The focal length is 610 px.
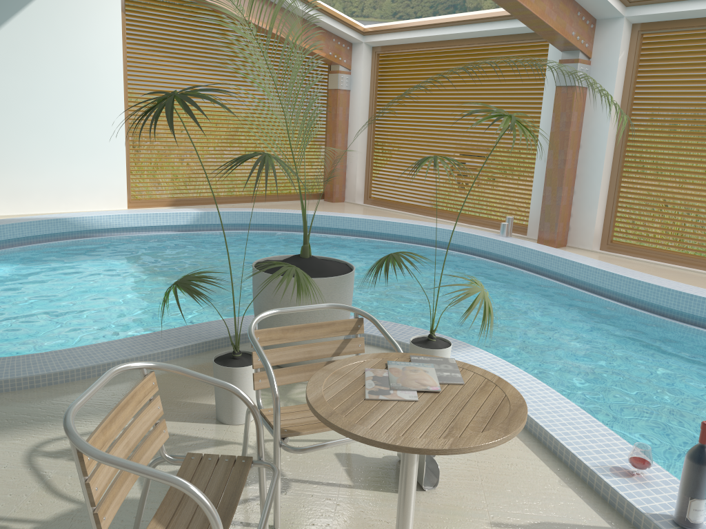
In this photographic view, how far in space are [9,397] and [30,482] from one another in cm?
92

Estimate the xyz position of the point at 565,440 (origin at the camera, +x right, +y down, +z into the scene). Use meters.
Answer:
(1.05, 0.87, 3.02)

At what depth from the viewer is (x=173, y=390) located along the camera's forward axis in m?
3.52

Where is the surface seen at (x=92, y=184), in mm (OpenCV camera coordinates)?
(-4025, -1242, 9456)

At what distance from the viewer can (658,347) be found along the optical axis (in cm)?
547

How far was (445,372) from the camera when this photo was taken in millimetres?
2127

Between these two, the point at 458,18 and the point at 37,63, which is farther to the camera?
the point at 458,18

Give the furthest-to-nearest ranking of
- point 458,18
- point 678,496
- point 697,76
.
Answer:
point 458,18, point 697,76, point 678,496

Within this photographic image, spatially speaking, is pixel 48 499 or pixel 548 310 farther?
pixel 548 310

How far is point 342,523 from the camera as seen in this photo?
95.6 inches

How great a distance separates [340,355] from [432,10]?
15.4 meters

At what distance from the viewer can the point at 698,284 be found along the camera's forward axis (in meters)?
6.86

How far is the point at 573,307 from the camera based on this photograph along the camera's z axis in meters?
6.60

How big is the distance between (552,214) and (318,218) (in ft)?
12.1

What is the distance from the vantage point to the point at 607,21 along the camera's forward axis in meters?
7.96

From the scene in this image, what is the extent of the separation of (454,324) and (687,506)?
3.51 meters

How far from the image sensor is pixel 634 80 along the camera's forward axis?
316 inches

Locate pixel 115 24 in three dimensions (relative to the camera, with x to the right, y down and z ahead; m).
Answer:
(-3.58, -3.62, 9.20)

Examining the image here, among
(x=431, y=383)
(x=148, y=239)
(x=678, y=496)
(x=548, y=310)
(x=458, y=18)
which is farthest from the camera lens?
(x=458, y=18)

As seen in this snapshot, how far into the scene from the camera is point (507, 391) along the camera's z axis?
78.9 inches

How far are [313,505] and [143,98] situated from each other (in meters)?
9.12

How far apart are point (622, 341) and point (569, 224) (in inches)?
134

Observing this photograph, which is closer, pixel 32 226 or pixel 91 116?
pixel 32 226
